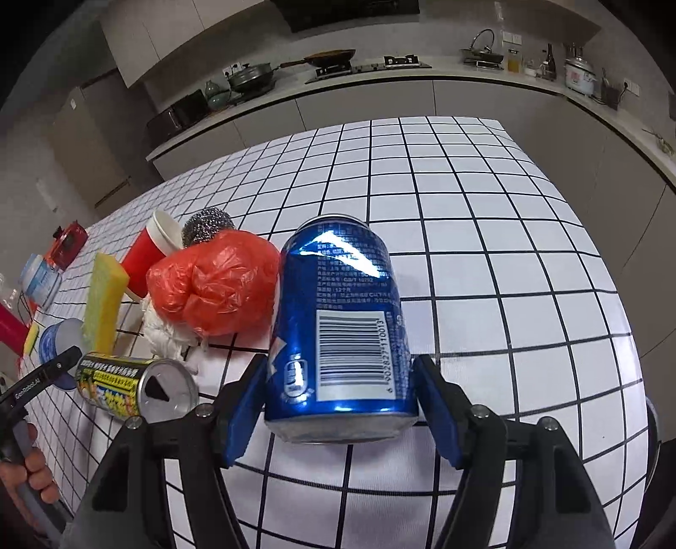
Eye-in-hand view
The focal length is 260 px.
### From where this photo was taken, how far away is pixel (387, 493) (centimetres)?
Roughly 9.8 centimetres

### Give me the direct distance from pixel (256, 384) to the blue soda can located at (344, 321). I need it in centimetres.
Roughly 4.3 centimetres

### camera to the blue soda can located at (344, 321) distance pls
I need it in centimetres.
Roughly 9.8 centimetres

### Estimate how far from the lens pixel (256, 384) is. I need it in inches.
Roughly 3.7 inches

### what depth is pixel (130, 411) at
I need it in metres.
Roughly 0.103 metres

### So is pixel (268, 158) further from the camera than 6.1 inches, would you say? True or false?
True

